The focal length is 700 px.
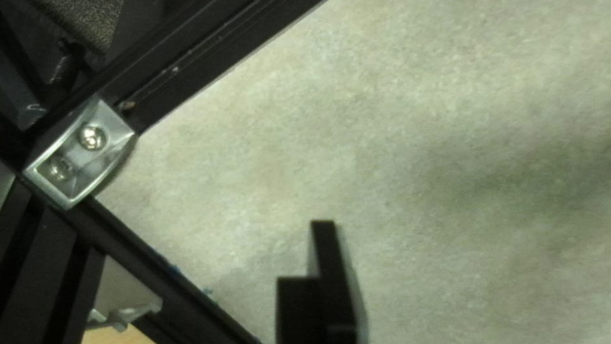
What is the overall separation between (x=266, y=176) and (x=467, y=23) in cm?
8.0

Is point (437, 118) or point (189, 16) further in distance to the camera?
point (437, 118)

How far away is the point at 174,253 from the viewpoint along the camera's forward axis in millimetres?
258

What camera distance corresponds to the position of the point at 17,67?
1.111 ft

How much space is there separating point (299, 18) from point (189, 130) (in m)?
0.05

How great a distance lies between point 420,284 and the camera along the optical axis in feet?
0.90

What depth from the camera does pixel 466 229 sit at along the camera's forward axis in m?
0.26

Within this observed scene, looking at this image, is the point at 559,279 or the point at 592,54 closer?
the point at 592,54

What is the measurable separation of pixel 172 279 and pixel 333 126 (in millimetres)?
85

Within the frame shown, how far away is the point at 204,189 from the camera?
0.795ft

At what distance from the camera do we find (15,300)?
18.3 cm

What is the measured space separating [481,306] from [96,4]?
0.99 metres

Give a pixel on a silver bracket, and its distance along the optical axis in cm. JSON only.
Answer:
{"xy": [83, 150], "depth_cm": 22.2}

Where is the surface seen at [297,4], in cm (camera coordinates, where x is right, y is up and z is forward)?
(-0.3, 4.9, 20.9)

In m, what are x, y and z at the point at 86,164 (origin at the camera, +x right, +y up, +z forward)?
(-0.071, 0.002, 0.223)

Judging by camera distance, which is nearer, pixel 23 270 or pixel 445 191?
pixel 23 270

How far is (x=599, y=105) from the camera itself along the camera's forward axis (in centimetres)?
23.7

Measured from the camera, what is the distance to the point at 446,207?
0.837 ft
